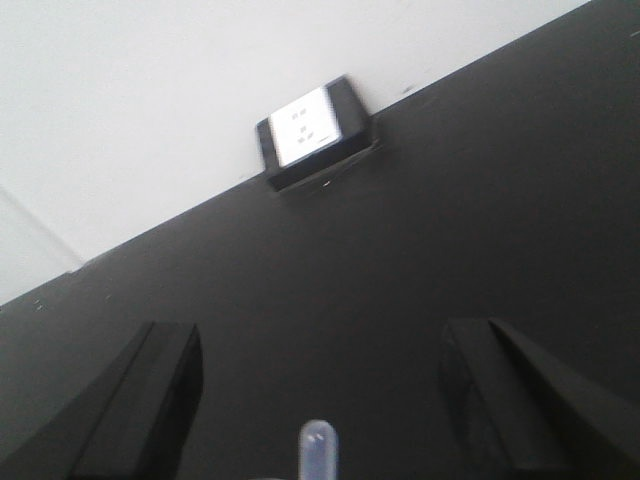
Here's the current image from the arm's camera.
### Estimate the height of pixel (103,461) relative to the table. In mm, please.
Approx. 198 millimetres

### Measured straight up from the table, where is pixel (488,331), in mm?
Approx. 157 millimetres

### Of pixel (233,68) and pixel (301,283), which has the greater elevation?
Pixel (233,68)

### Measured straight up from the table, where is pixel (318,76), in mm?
Approx. 82 millimetres

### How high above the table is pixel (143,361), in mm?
Approx. 192 millimetres

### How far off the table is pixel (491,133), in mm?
Approx. 0 millimetres

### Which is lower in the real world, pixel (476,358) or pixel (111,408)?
Pixel (476,358)

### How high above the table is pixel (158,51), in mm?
Approx. 207 millimetres

